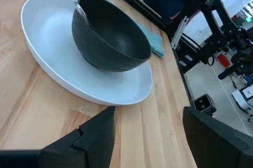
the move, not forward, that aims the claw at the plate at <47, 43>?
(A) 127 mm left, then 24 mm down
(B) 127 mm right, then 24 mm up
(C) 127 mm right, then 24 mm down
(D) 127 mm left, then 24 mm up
(D) 127 mm left, then 24 mm up
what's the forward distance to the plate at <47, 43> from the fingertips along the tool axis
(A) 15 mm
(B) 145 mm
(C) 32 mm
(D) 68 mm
(B) 145 mm
